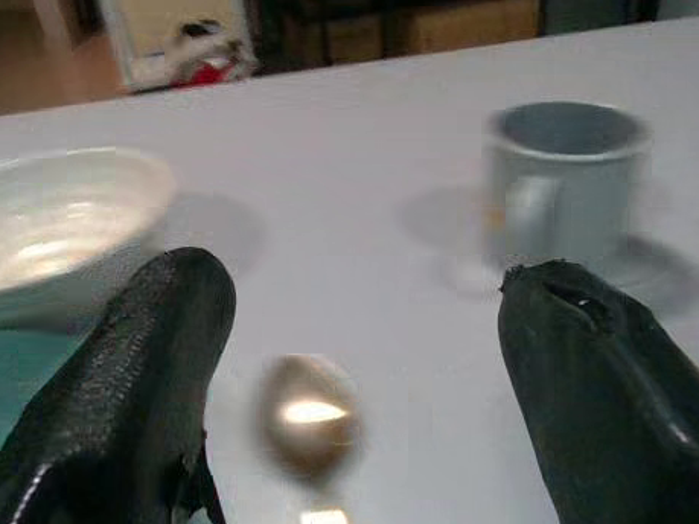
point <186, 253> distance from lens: 9.6cm.
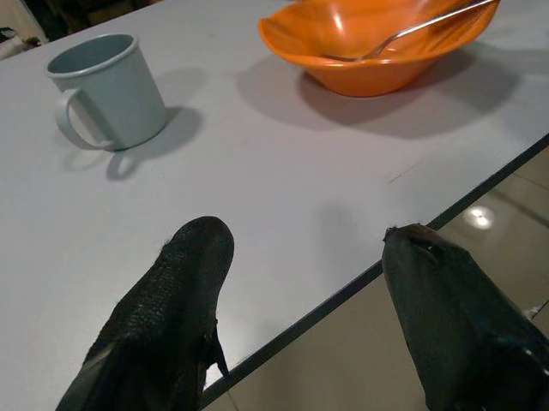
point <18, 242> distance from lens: 27.6cm.
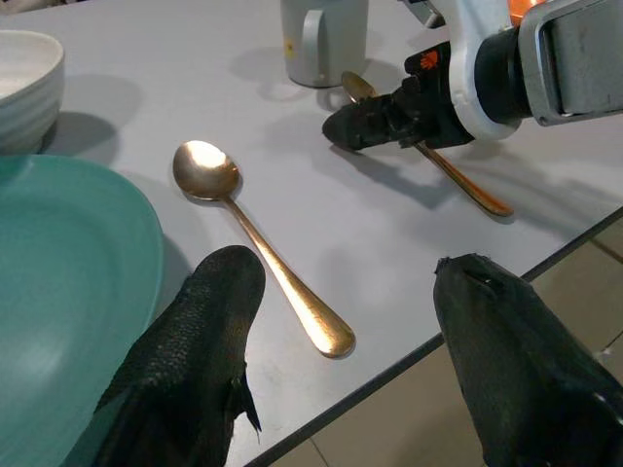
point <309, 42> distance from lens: 32.4cm.
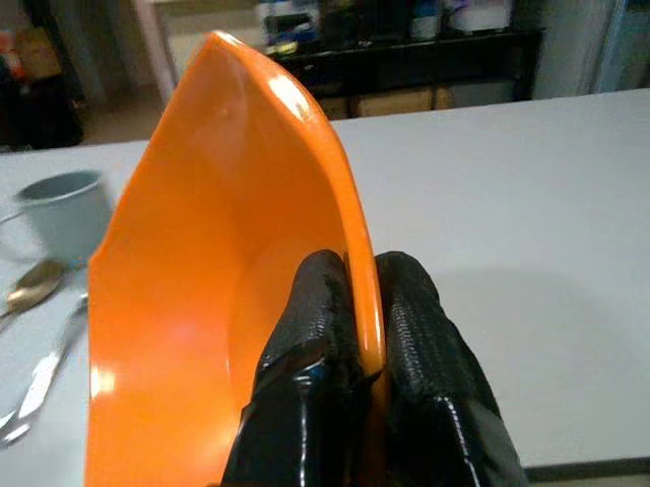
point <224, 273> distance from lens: 20.0cm.
